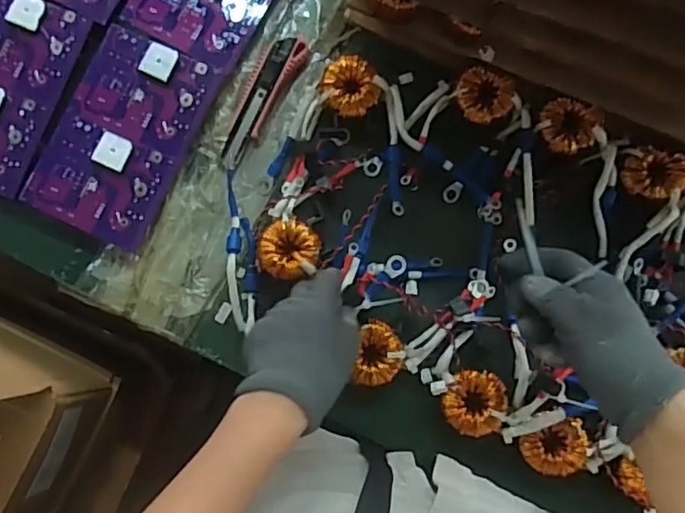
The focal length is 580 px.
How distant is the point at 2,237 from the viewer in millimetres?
571

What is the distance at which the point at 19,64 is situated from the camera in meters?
0.562

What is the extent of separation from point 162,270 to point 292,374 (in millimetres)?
211

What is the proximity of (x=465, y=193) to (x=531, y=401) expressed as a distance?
0.668 feet

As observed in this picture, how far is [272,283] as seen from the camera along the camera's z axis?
56.2 centimetres

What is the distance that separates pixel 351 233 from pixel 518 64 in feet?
0.706

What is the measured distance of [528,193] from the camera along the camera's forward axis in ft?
1.828

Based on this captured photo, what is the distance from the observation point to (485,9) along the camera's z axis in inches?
19.47

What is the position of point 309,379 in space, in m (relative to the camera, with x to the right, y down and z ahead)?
(-0.024, 0.090, 0.422)

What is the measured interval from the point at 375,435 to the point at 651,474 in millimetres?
237

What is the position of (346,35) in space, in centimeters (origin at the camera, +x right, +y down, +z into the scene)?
(0.4, -23.0, 59.8)

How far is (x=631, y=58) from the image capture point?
0.497 meters

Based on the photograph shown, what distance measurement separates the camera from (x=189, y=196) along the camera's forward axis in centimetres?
57.0

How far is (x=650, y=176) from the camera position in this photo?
1.809ft

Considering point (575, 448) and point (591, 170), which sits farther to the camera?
point (591, 170)

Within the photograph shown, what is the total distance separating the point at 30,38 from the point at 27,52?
15mm

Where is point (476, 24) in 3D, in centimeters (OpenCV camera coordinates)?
(11.6, -20.2, 50.8)

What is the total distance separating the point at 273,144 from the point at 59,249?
0.242m

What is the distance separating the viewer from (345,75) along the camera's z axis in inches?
22.10

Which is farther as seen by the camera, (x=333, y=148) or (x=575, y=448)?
(x=333, y=148)
